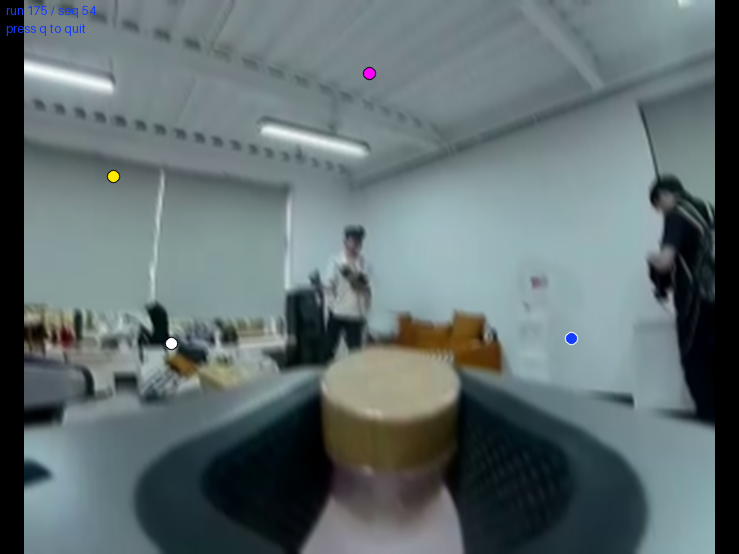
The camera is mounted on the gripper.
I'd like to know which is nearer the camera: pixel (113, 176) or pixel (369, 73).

pixel (369, 73)

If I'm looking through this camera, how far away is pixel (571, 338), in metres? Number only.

2.91

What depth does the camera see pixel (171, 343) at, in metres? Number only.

3.92

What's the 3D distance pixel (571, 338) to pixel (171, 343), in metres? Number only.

4.20

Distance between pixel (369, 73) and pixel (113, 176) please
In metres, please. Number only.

3.37

